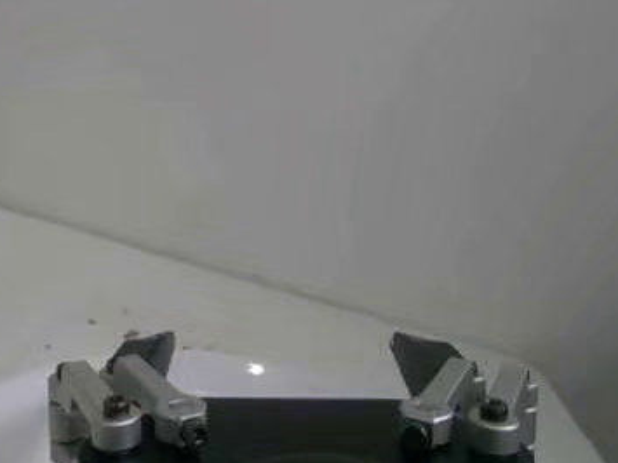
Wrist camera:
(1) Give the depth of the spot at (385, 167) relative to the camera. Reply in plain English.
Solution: The depth of the spot at (385, 167) is 20.0 inches.
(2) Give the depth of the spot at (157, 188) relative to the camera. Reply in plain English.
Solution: The depth of the spot at (157, 188) is 20.8 inches.
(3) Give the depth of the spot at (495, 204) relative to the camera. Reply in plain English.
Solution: The depth of the spot at (495, 204) is 20.2 inches.
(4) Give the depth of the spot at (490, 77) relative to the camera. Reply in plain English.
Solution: The depth of the spot at (490, 77) is 18.9 inches.
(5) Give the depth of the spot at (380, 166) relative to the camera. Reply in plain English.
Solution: The depth of the spot at (380, 166) is 20.0 inches.
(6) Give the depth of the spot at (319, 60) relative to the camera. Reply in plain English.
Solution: The depth of the spot at (319, 60) is 19.1 inches.
